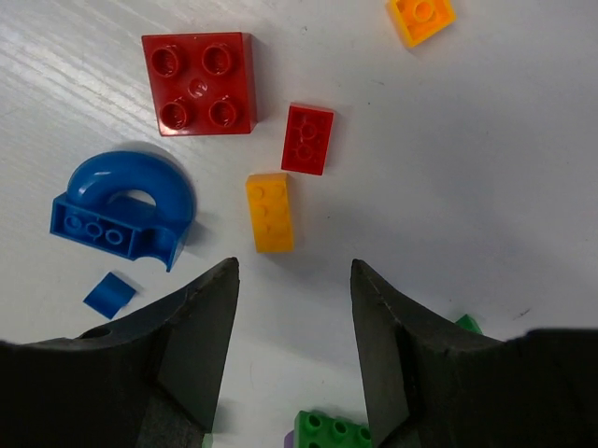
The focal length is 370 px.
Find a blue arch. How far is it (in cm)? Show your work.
Pixel: (122, 210)
Opposite edges: (110, 252), (142, 152)
Apparent size = sqrt((142 - 110)**2 + (252 - 152)**2) = 105 px
Actual size ~ 4.1 cm
Depth = focal length * actual size / apparent size = 370 * 4.1 / 105 = 14.4 cm
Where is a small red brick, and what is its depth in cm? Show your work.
Pixel: (307, 139)
Opposite edges: (301, 173), (312, 107)
Apparent size = sqrt((312 - 301)**2 + (173 - 107)**2) = 67 px
Actual size ~ 2.4 cm
Depth = focal length * actual size / apparent size = 370 * 2.4 / 67 = 13.3 cm
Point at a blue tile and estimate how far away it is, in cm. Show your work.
Pixel: (108, 294)
Opposite edges: (97, 311), (123, 281)
Apparent size = sqrt((123 - 97)**2 + (311 - 281)**2) = 40 px
Actual size ~ 1.9 cm
Depth = focal length * actual size / apparent size = 370 * 1.9 / 40 = 17.6 cm
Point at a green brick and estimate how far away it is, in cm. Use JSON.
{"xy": [329, 432], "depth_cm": 20.6}
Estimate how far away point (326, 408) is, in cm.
21.4
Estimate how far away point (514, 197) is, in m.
0.153
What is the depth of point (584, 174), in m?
0.148
